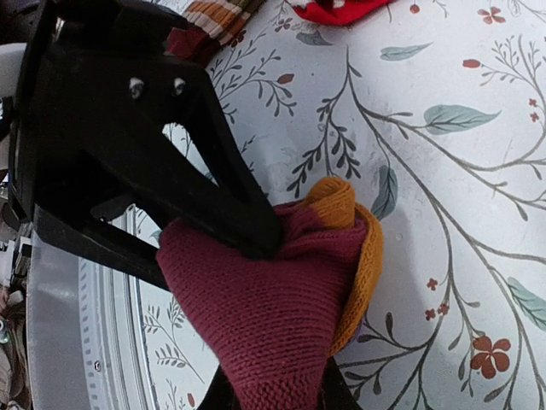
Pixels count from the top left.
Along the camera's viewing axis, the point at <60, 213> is 84 mm out.
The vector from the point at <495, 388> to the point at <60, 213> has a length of 160 mm.
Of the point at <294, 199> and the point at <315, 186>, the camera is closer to the point at <315, 186>.
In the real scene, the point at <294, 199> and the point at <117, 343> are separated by 181 mm, point to point.
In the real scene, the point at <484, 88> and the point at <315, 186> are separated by 83 mm, point to point.
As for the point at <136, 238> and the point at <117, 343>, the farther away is the point at <117, 343>.
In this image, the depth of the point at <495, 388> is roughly 63 mm.
